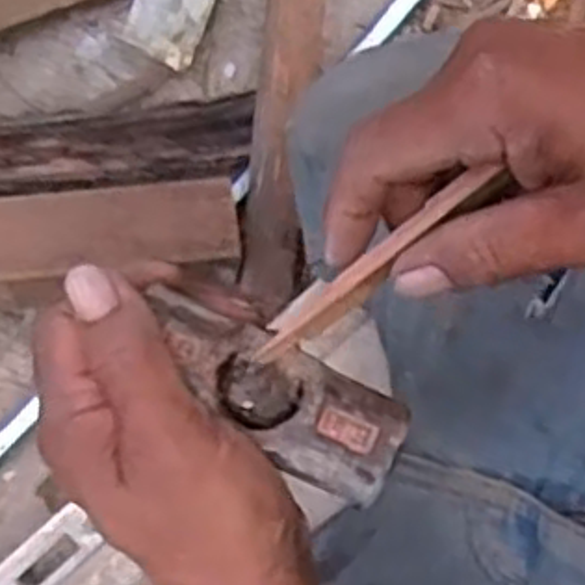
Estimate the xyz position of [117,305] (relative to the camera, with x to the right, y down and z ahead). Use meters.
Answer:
(-0.054, 0.004, 0.342)

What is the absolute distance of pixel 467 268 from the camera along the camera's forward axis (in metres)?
0.32

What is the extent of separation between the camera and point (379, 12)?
0.84m

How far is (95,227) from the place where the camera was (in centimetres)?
67.9

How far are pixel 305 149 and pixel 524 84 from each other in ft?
1.05

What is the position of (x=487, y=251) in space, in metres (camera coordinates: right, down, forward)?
(0.056, -0.012, 0.313)

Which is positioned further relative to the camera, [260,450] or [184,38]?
[184,38]

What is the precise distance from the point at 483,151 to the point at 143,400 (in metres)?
0.12

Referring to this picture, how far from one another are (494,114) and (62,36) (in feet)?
2.05

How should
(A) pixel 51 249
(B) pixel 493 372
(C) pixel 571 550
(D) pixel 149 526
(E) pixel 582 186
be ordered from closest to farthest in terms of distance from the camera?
(E) pixel 582 186 < (D) pixel 149 526 < (C) pixel 571 550 < (B) pixel 493 372 < (A) pixel 51 249

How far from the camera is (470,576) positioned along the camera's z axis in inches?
17.72

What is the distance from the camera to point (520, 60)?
0.952 ft

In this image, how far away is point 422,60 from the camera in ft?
1.99

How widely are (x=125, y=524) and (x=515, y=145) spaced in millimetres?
161

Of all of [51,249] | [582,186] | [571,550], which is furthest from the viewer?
[51,249]

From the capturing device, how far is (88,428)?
1.140 feet

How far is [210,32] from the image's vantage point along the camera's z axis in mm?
849

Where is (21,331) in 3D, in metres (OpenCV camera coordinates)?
(-0.187, 0.027, 0.774)

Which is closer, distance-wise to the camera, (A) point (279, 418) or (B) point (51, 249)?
(A) point (279, 418)

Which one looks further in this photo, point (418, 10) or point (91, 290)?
point (418, 10)

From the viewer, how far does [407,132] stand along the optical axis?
0.991 ft

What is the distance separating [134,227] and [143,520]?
0.37 metres

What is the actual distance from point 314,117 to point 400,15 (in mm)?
268
